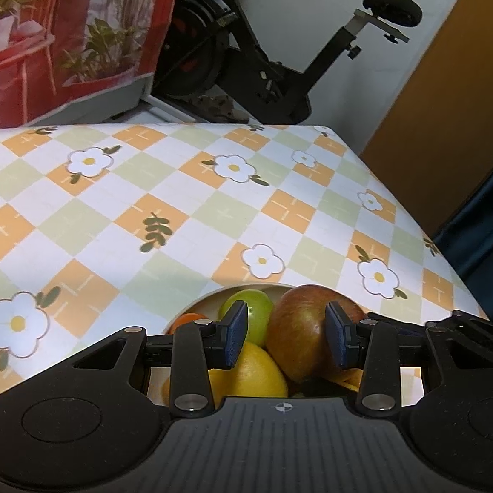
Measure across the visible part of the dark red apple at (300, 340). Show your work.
Real size ≈ 5.3 cm
Opposite edges: (282, 370), (333, 290)
Size in the image = sqrt((333 - 282)^2 + (370 - 290)^2) = 95 px
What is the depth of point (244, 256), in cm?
30.7
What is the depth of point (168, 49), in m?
1.098
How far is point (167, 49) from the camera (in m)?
1.098
